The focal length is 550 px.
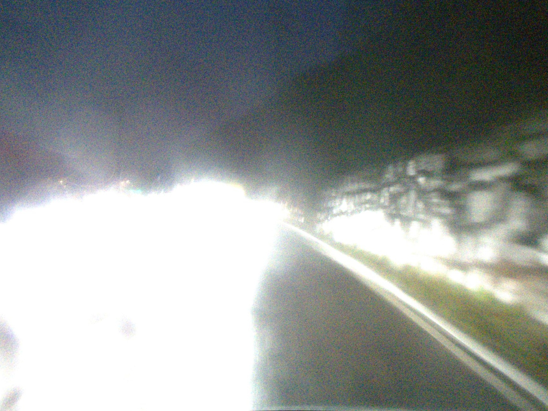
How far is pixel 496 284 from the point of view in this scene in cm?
762

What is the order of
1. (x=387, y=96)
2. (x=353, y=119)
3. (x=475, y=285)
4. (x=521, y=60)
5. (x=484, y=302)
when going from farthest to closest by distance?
(x=353, y=119)
(x=387, y=96)
(x=521, y=60)
(x=475, y=285)
(x=484, y=302)

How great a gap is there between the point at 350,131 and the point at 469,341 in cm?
3644

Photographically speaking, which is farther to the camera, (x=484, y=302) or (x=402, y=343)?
(x=484, y=302)

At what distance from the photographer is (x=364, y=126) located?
41.1m

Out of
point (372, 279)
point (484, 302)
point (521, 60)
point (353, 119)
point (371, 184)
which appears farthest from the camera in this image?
point (353, 119)

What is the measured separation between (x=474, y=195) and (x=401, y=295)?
6.62 feet

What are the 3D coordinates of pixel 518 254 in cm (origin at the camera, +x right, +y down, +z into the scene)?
(326, 63, 729)

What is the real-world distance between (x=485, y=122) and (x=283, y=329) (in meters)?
15.0

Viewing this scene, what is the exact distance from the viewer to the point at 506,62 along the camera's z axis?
14.9m

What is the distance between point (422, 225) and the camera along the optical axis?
12.3 m

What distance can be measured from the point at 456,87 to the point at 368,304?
12809mm

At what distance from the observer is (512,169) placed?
25.4 feet

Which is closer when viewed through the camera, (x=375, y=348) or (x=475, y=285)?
(x=375, y=348)

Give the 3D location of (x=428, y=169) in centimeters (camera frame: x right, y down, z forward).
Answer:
(349, -78, 1239)

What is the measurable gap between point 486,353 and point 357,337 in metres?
1.42

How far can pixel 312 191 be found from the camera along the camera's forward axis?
116 feet

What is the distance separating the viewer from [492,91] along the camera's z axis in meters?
16.8

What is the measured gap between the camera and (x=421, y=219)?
1211 cm

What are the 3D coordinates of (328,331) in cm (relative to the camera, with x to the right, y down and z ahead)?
(67, 146, 674)

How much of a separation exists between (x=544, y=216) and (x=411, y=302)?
2467 millimetres

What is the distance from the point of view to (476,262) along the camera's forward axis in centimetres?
886
